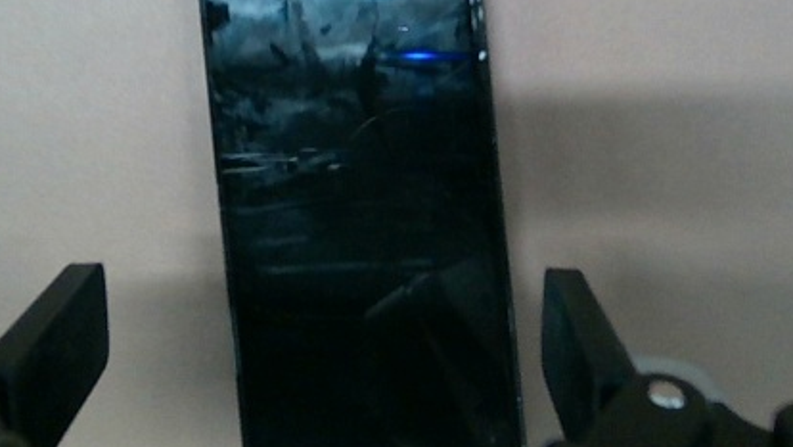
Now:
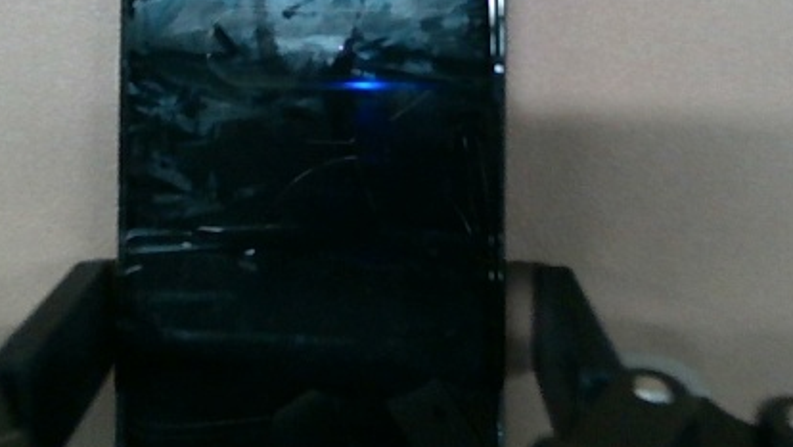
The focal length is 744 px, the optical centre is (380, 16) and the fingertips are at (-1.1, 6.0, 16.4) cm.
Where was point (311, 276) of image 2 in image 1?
[363, 221]
